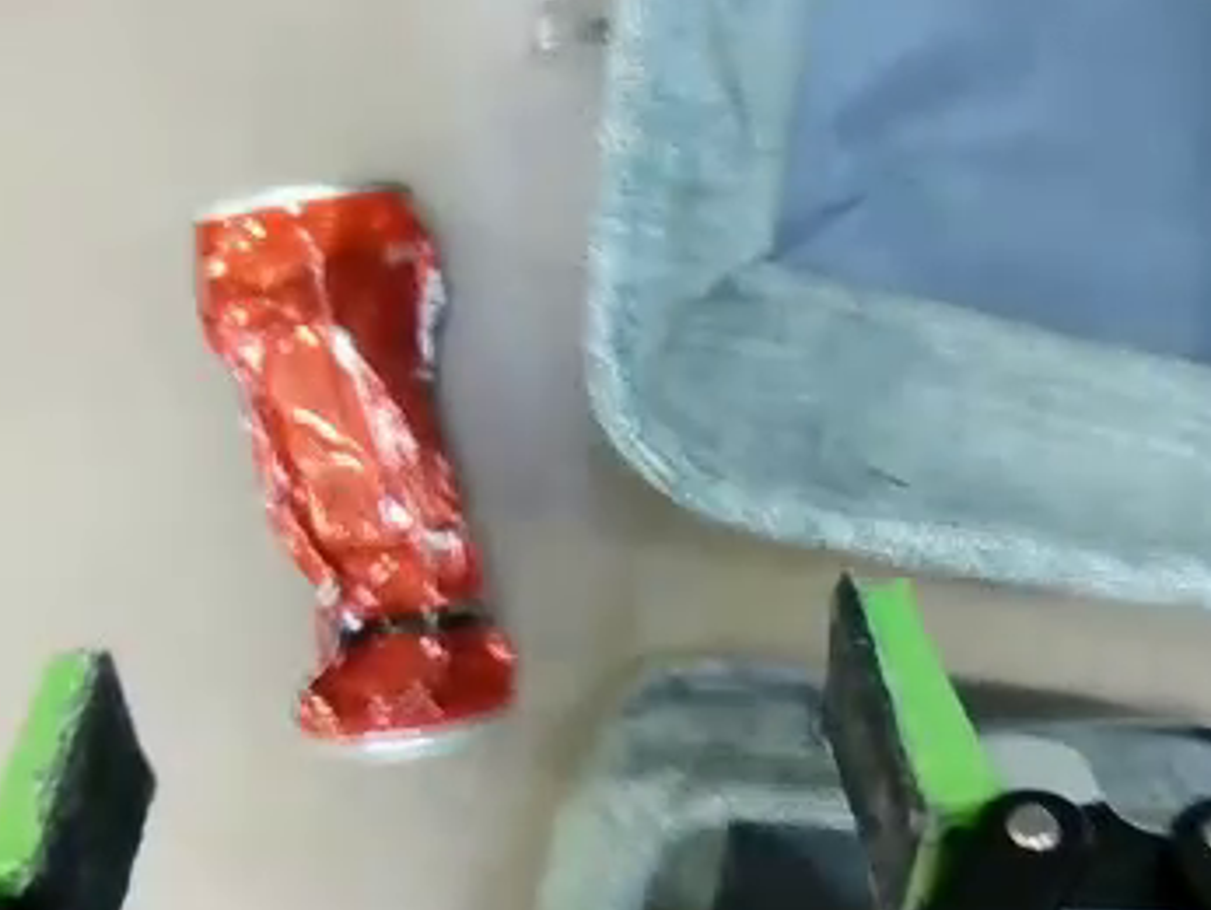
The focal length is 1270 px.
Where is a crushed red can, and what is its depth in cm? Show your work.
Position in the image: (358, 456)
Endpoints: (300, 188), (407, 741)
Size in pixels = √((407 − 300)² + (741 − 188)²) = 563 px
Actual size ≈ 11.9 cm
Distance from the camera = focal length × actual size ÷ size in pixels = 1270 × 11.9 ÷ 563 = 26.8 cm
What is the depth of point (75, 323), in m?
0.327
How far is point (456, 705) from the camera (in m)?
0.261
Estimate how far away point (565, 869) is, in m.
0.264
